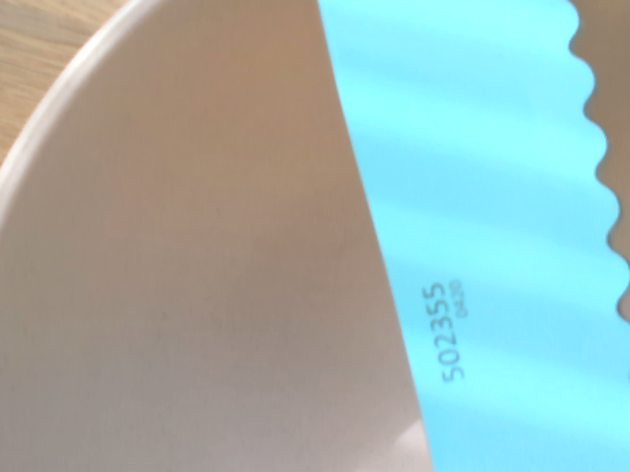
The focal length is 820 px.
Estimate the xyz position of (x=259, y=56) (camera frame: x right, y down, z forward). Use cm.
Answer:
(-1.1, -3.5, 15.8)

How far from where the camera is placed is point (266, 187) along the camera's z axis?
0.187m

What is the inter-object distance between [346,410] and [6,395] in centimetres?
9.3

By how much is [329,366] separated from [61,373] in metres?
0.075

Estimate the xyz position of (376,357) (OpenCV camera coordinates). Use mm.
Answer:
(16, 31, 212)

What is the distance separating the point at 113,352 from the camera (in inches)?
6.58

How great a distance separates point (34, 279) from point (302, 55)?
0.066m

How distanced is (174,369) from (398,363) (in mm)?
60

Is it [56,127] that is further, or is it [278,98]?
[278,98]

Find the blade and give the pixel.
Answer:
[486, 193]

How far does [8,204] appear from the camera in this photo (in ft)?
0.428

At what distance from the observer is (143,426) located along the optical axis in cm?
17.7

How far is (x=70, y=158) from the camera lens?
138 mm

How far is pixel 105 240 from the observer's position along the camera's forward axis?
0.510 ft

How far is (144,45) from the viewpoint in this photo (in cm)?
13.6

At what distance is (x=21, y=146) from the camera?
13.0 cm

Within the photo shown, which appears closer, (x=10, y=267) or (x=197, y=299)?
(x=10, y=267)
